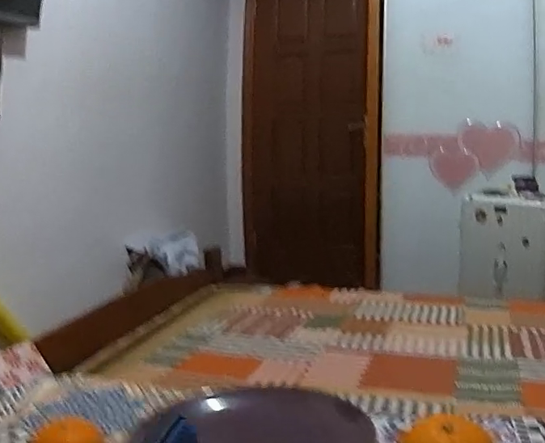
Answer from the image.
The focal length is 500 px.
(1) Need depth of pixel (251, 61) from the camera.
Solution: Looking through the camera, pixel (251, 61) is about 305 cm away.
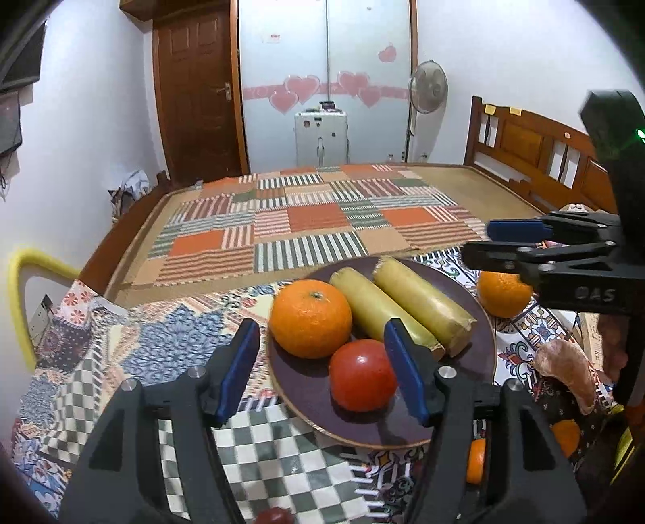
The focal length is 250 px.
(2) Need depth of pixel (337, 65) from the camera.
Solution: Looking through the camera, pixel (337, 65) is about 155 cm away.
